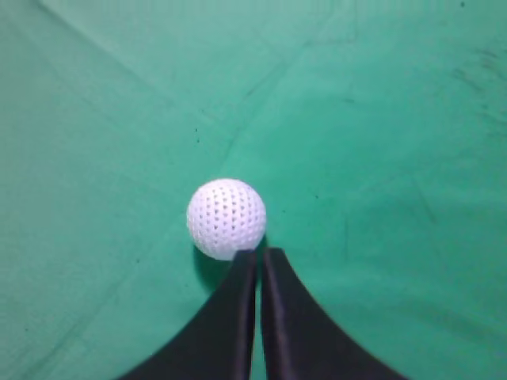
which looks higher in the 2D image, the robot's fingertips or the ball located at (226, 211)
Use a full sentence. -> In the 2D image, the ball located at (226, 211) appears higher than the robot's fingertips.
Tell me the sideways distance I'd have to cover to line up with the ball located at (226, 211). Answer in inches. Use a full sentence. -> With respect to the gripper tips, the lateral displacement of the ball located at (226, 211) is 0.6 in to the left.
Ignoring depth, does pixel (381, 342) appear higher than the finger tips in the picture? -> No.
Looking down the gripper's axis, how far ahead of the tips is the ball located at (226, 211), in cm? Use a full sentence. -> The approach-axis offset between the TCP and the ball located at (226, 211) is 5.8 cm.
